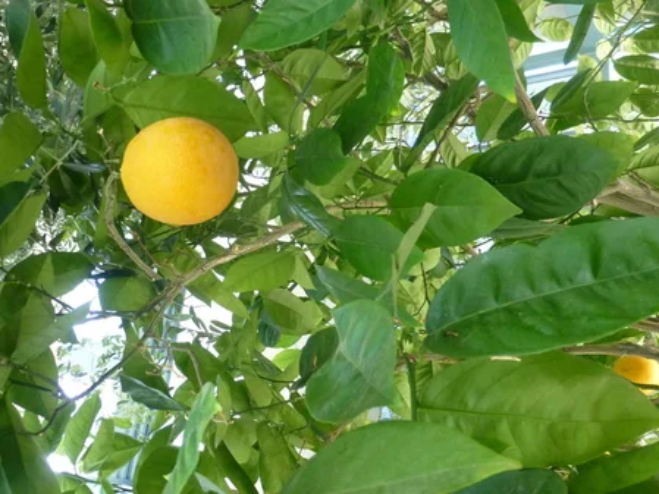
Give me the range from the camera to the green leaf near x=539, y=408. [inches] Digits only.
22.9
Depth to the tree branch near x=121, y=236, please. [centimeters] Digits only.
79.2
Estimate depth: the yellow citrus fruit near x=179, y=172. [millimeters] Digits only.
704
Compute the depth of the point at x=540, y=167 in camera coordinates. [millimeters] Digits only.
693
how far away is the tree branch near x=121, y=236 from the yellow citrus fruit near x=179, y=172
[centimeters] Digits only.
10.6
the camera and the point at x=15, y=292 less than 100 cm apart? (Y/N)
Y
